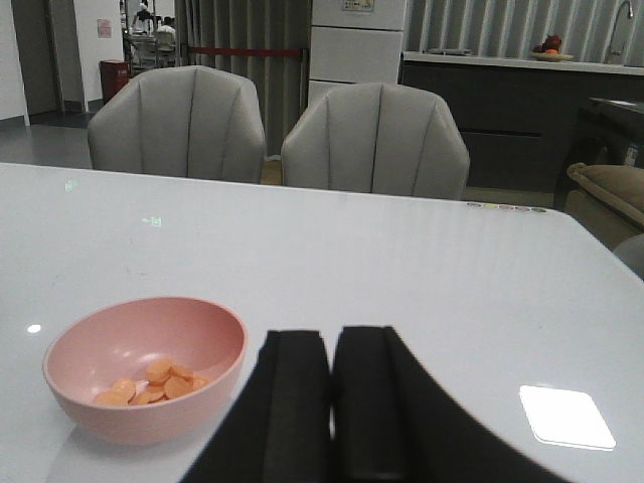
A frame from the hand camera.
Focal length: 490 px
Tell me the distance from the viewpoint to the surface at column 593, row 161.
Answer:
I'd estimate 1823 mm.
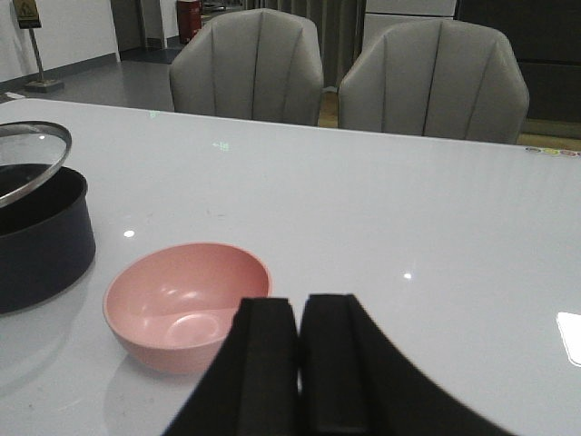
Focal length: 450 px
Tell me the distance from the viewpoint to the surface at column 313, row 25.
Answer:
I'd estimate 1330 mm.
